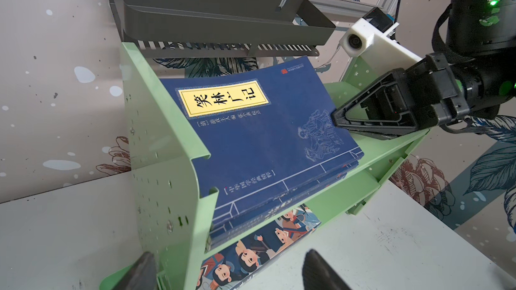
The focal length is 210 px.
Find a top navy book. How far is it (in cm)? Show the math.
Pixel: (258, 114)
Edge pixels: (241, 73), (289, 192)
Span in the image = √((289 - 241)² + (192 - 73)²) = 128 px
True span ≈ 12.7 cm
Distance from the camera = focal length · true span / span in the image = 210 · 12.7 / 128 = 20.8 cm
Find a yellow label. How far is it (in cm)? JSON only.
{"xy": [209, 100], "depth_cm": 20.0}
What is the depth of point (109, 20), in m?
0.38
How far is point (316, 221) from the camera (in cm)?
35.2
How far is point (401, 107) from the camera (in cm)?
23.0
